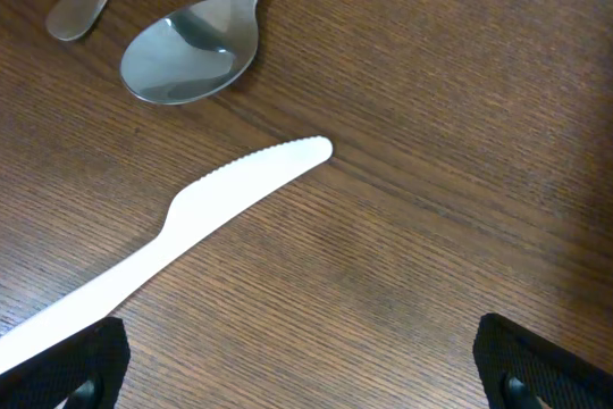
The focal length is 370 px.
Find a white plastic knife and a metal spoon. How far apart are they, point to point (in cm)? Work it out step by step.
White plastic knife: at (226, 192), depth ~ 16.0 cm
Metal spoon: at (187, 56), depth ~ 15.0 cm
Offset in the image plane ~ 5.7 cm
Depth offset = 16.0 - 15.0 = 1.0 cm
Distance = sqrt(offset in the image plane**2 + depth offset**2) = sqrt(5.7**2 + 1.0**2) = 5.8 cm
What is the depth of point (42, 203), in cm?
16.3
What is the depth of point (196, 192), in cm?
16.0
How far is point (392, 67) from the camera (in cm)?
16.6
